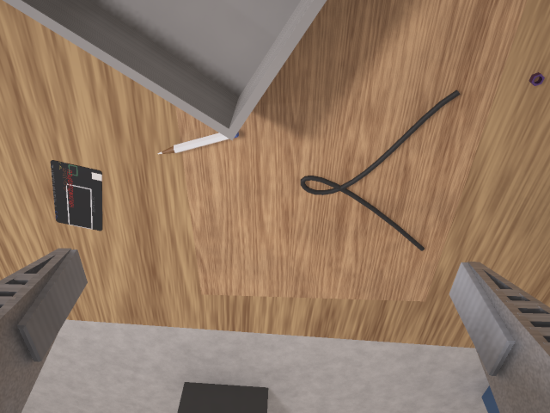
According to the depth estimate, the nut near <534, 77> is 13.7 in from the camera.
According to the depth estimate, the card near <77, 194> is 17.4 in from the camera.
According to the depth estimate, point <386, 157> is 15.7 in from the camera.
